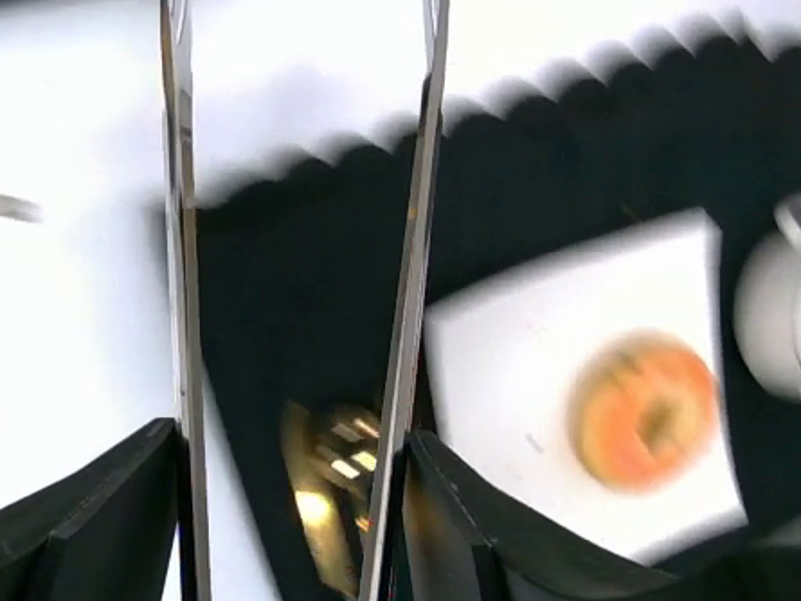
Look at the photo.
If I rotate the picture 90 degrees clockwise, is the gripper below or above the orange sugared doughnut? above
If you kept only the pixel columns with index below width / 2, would the part of the black tray at (715, 128) still be visible? no
If I pad the canvas so the black tray at (715, 128) ends up centred, which side needs no padding, right or left? left
Is the orange sugared doughnut closer to the left or right edge of the photo? right
